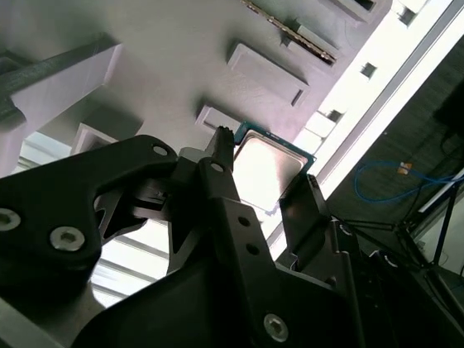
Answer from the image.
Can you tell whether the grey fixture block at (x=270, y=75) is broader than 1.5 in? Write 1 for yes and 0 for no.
0

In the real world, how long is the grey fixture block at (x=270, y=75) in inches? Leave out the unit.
2

